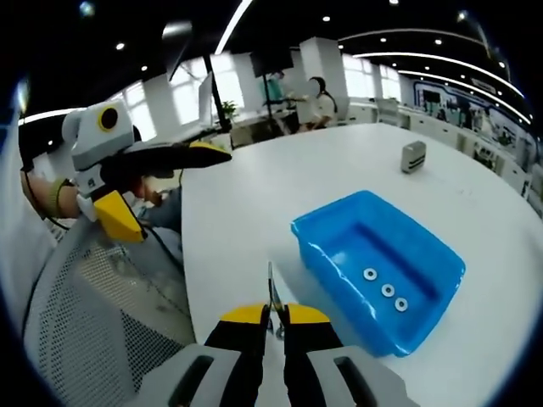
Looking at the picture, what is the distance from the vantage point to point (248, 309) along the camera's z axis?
9.2 centimetres

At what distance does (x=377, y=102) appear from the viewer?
2085 mm

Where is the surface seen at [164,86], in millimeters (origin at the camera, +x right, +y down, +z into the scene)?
(-2343, -2842, 2501)

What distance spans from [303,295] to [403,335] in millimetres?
116

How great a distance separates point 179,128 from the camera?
10.433 feet

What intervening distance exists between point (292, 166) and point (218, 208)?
0.712ft

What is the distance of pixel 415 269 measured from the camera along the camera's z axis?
153mm

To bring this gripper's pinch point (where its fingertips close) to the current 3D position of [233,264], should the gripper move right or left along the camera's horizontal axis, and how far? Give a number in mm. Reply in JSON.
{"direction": "left", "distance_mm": 55}

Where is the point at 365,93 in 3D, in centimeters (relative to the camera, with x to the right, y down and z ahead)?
(278.8, -378.6, 391.7)

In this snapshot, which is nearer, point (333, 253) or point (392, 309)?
point (392, 309)

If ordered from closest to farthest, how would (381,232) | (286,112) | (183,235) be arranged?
(381,232) → (183,235) → (286,112)

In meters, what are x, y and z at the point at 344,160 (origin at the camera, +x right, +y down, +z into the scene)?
(0.189, -0.152, 0.429)

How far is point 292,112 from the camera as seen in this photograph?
1967mm

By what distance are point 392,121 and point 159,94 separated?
4465mm

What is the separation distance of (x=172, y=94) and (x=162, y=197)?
3.510 meters

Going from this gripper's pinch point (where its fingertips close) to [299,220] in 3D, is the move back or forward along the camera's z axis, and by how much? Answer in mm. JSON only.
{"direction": "forward", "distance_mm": 62}

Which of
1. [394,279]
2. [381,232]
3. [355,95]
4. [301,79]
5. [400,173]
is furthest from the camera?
[355,95]

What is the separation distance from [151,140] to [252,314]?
170.92 inches

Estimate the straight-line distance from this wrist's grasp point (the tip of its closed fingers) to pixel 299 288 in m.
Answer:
0.061

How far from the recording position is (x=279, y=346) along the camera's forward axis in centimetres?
13.3

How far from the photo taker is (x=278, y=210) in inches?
11.69

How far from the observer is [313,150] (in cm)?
52.1

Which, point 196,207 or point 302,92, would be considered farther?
point 302,92

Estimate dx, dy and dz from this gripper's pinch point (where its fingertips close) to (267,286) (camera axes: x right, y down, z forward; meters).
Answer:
(-0.010, 0.014, 0.064)

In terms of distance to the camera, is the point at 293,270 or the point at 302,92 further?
the point at 302,92

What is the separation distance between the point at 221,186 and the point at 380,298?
0.390 metres

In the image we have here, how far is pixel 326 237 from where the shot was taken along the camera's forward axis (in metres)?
0.215
